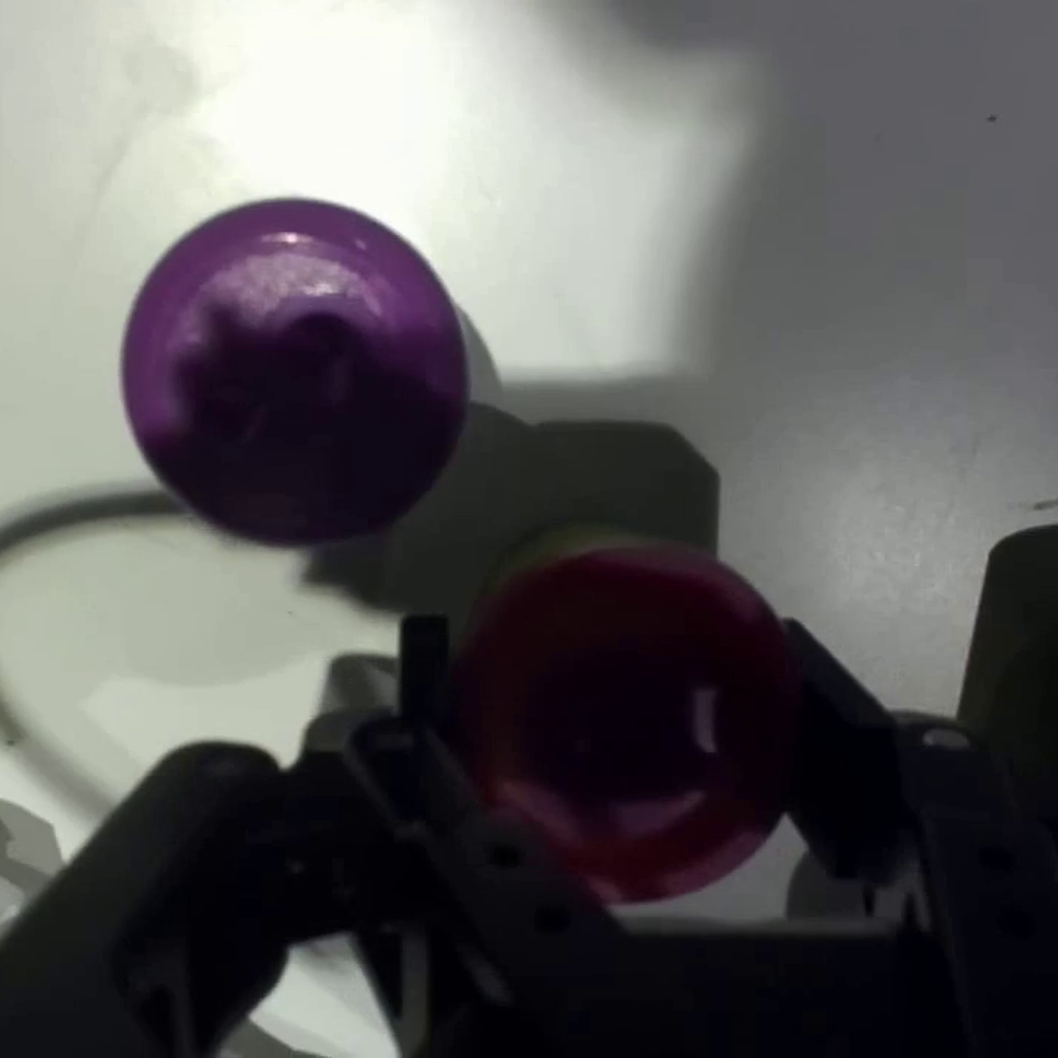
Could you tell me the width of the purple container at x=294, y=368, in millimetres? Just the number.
45
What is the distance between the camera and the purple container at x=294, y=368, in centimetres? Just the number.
13.6
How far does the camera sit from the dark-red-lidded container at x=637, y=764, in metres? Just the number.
0.147
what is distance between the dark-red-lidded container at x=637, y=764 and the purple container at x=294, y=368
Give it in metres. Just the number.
0.071
